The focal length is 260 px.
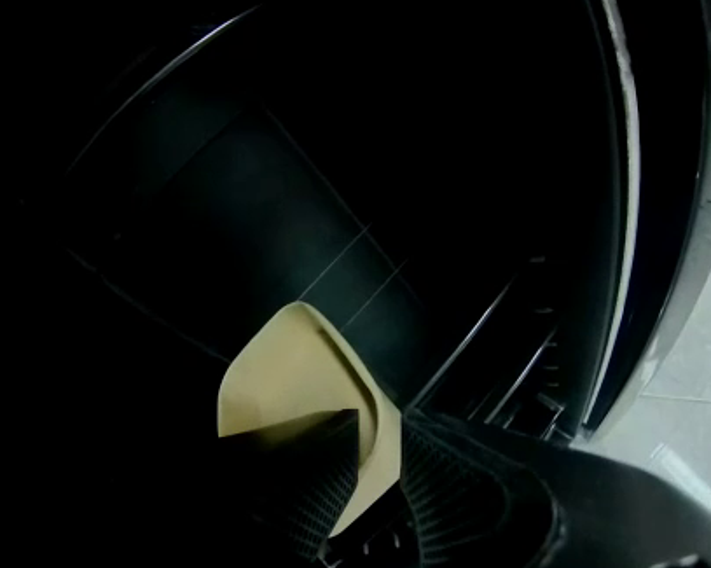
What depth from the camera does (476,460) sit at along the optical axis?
0.060 m

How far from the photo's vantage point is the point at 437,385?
0.165 metres

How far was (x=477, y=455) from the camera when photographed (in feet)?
0.204

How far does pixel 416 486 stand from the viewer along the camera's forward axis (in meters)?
0.083

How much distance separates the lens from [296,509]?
64 mm

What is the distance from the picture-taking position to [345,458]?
0.096 m

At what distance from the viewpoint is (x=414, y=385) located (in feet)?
0.543

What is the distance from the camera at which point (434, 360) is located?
0.549 feet

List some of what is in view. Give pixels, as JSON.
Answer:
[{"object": "pale yellow container", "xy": [294, 388]}]
